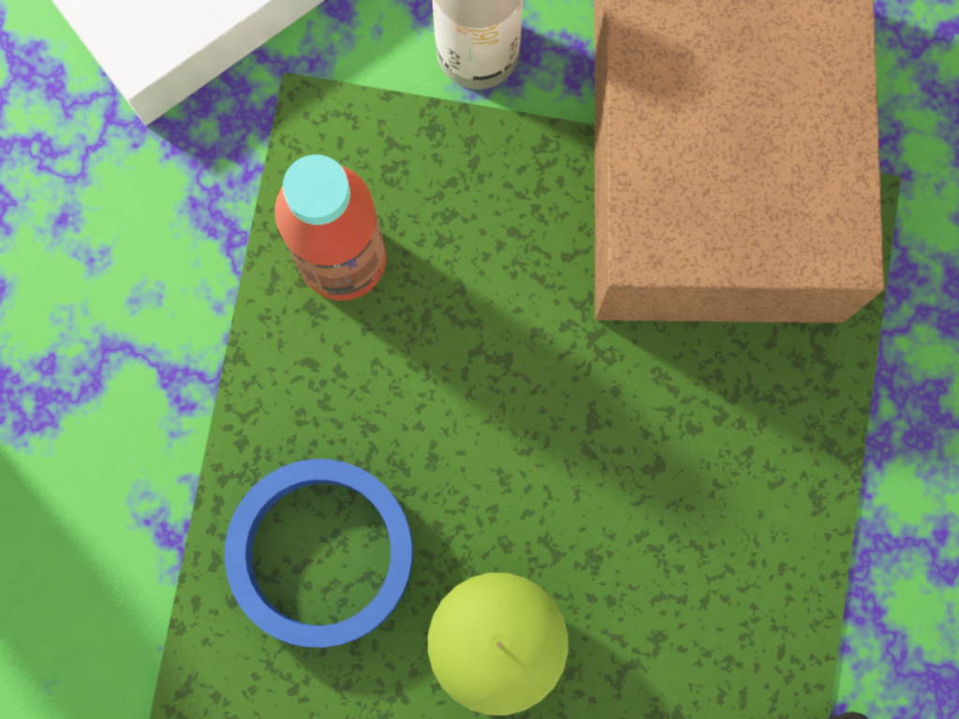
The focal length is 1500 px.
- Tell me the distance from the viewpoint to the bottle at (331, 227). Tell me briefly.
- Depth: 71.4 cm.
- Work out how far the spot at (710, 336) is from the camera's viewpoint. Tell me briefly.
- It's about 82.7 cm away.
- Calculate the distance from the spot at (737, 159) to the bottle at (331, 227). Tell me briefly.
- It's about 20.8 cm.
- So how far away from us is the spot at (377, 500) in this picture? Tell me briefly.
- Roughly 78.8 cm.
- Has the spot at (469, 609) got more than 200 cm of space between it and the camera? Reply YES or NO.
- NO.
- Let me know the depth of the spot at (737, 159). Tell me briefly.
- About 75.5 cm from the camera.
